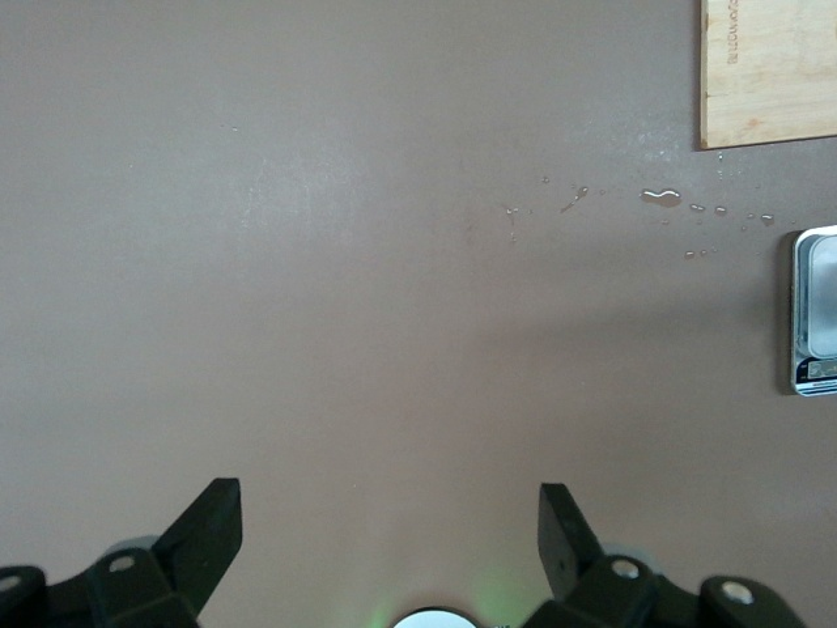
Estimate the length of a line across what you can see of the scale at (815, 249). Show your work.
Physical size ≈ 19.9 cm
Opposite edges: (814, 229), (814, 394)
Apparent size = 394 − 229 = 165 px
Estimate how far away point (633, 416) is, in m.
0.641
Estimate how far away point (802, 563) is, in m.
0.679
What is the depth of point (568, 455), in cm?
65.2
